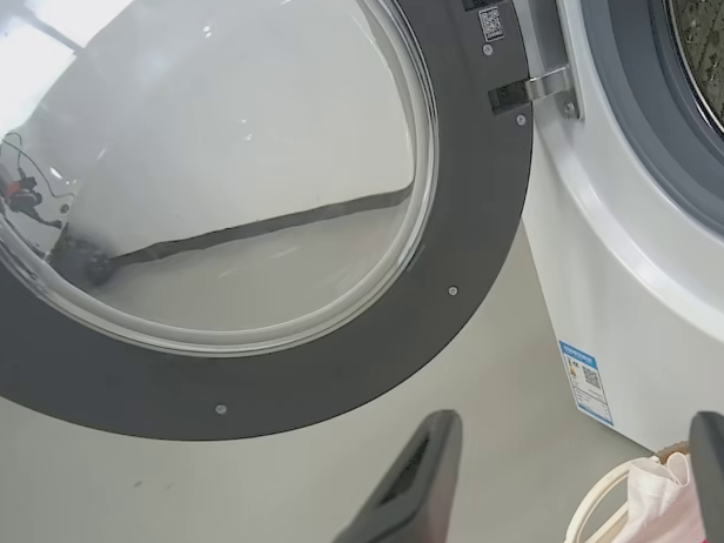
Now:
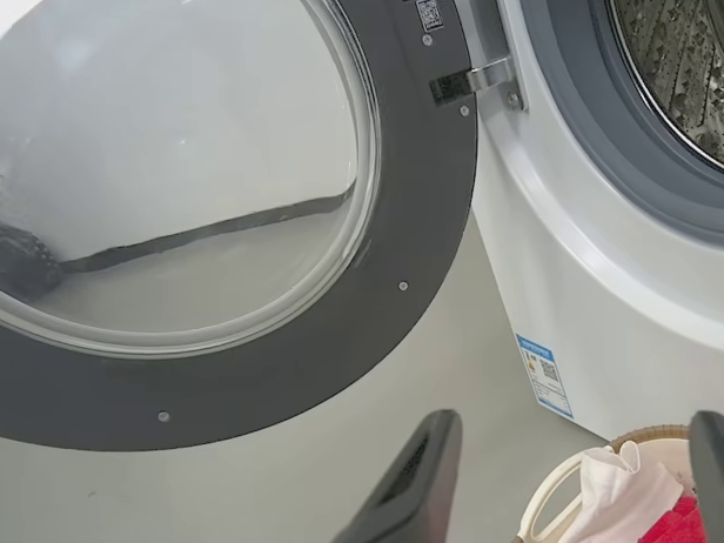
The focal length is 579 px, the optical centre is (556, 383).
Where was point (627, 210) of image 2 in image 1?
[681, 221]
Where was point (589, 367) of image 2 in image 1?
[633, 375]
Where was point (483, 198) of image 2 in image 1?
[534, 204]
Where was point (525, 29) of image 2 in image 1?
[586, 39]
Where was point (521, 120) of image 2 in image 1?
[576, 129]
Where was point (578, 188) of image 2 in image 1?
[632, 198]
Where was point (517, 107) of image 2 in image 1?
[573, 116]
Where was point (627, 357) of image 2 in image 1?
[673, 368]
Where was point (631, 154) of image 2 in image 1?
[688, 165]
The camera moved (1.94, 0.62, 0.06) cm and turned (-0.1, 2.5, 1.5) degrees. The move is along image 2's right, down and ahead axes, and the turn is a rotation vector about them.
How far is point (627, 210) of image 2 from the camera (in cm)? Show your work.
Match in image 1: (681, 221)
Lens distortion: small
Corrected for the turn = (681, 221) rotated by (0.1, -2.5, -1.5) degrees = (651, 218)
Disparity in x = 651 - 627 = 24 px
Pixels from centre = 651 - 556 = 95 px
Depth = (focal length × move right - pixels from centre × move ahead) / disparity = (579 × 1.94 - 95 × 0.06) / 24 = (1123.26 - 5.7) / 24 = 1117.56 / 24 = 46.6 cm
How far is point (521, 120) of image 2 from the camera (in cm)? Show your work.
Match in image 1: (576, 129)
Lens distortion: small
Corrected for the turn = (576, 129) rotated by (0.1, -2.5, -1.5) degrees = (544, 128)
Disparity in x = 544 - 521 = 23 px
Pixels from centre = 544 - 556 = -12 px
Depth = (focal length × move right - pixels from centre × move ahead) / disparity = (579 × 1.94 - (-12) × 0.06) / 23 = (1123.26 - (-0.72)) / 23 = 1123.98 / 23 = 48.9 cm
